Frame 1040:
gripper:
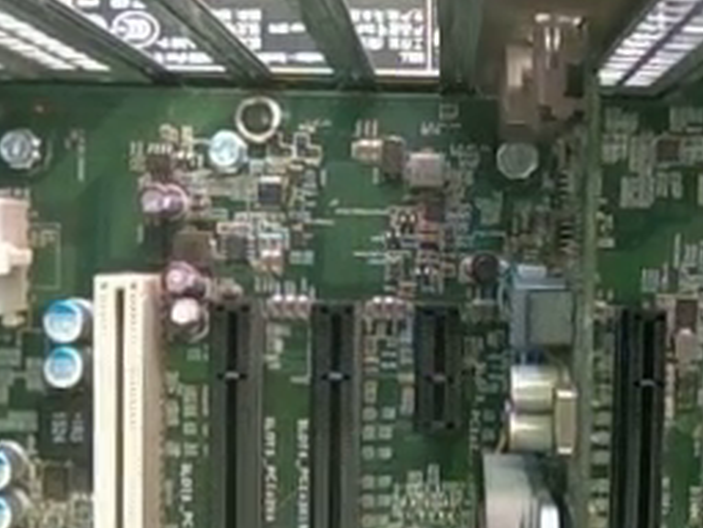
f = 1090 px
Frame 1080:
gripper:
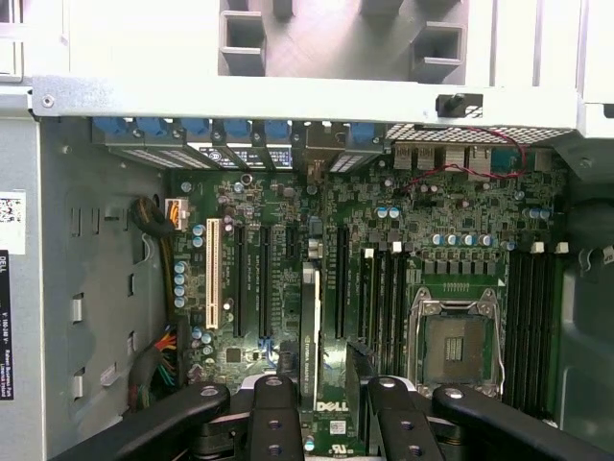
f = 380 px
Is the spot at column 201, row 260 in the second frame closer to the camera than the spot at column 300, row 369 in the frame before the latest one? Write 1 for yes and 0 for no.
0
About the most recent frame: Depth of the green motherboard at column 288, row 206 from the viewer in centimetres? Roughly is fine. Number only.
30
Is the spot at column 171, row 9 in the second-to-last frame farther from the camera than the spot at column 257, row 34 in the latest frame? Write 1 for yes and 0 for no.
0
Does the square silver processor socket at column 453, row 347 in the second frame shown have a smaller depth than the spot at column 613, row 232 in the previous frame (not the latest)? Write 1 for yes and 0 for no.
0
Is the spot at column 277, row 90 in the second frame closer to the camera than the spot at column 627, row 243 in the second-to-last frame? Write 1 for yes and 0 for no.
1
